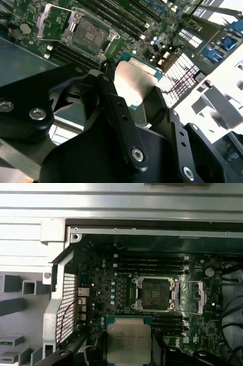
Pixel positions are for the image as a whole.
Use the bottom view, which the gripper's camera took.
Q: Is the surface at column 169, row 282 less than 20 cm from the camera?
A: No.
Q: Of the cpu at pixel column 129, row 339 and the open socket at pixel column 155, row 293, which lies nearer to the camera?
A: The cpu.
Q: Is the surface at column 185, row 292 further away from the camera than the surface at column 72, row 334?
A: Yes.
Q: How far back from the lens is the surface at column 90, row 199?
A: 37.0 cm.
